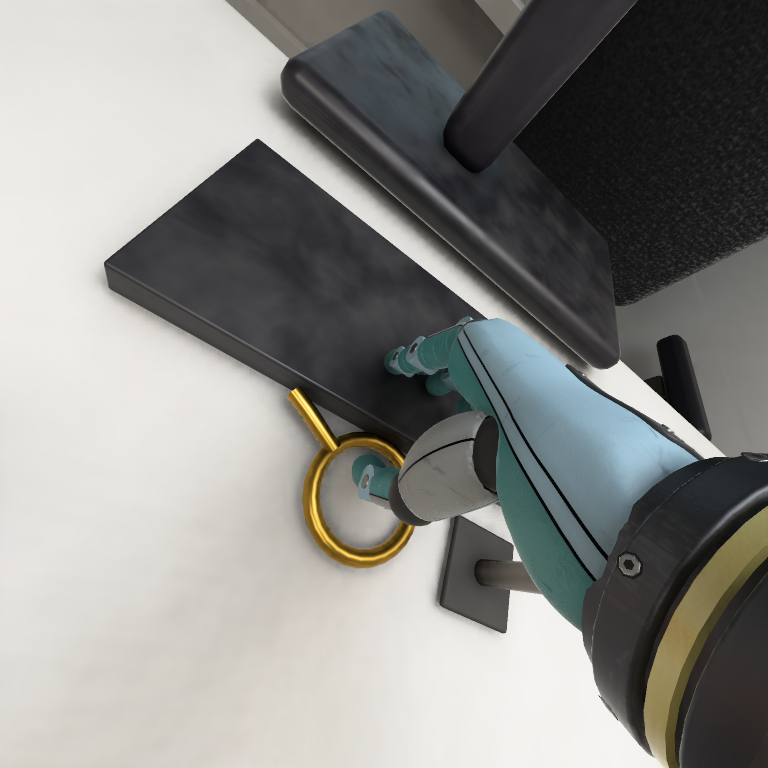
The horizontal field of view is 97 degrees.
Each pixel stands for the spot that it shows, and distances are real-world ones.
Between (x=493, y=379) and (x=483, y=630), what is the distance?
19.8 centimetres

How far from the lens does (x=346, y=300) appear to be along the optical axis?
0.749ft

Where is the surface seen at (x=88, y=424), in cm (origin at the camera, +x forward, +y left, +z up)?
(15.2, 13.2, -1.8)

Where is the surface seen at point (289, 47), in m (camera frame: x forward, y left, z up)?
(1.498, 0.417, 1.485)

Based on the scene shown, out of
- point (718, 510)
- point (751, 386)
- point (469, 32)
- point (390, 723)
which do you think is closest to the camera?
point (718, 510)

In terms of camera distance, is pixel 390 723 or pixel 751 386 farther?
pixel 751 386

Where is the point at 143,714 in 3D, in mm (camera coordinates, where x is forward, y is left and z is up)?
(129, 92, -126)

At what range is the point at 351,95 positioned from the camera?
11.05 inches

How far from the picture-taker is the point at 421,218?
12.76 inches

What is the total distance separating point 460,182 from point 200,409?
0.308m

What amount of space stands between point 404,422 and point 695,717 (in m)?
0.176

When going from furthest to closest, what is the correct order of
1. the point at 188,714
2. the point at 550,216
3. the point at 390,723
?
the point at 550,216 → the point at 390,723 → the point at 188,714

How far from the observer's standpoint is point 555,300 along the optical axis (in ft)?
1.152

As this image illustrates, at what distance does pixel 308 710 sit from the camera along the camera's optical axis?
0.156 meters

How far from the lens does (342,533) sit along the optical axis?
19.3cm

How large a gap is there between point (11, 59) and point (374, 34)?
30.6cm

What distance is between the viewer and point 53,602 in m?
0.128

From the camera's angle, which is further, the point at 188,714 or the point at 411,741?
the point at 411,741

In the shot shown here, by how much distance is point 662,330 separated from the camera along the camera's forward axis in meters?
1.107

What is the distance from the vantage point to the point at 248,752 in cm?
14.1

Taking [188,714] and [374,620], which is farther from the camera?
[374,620]

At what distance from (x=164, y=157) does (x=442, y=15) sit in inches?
70.42

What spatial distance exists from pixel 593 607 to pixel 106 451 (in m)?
0.185
